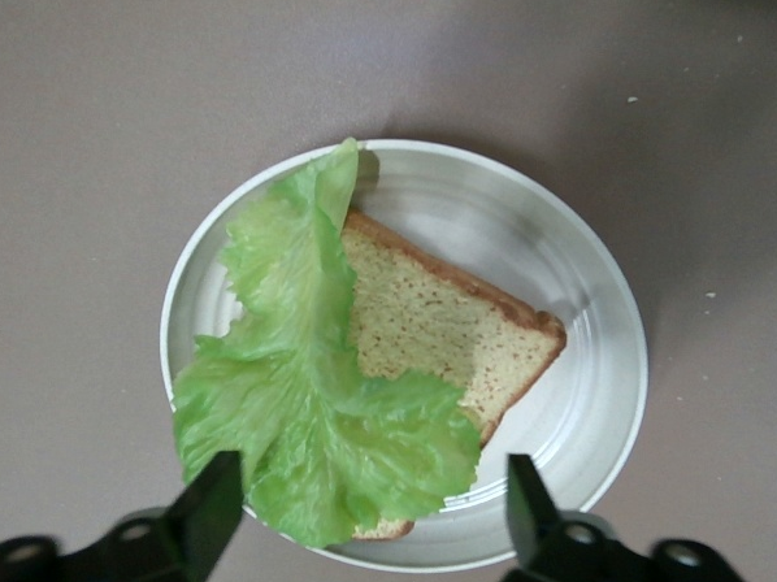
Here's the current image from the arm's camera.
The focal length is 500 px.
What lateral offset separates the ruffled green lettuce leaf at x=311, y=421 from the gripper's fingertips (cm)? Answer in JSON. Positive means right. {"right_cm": -2.9}
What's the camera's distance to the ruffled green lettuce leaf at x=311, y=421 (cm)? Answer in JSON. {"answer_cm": 20.1}
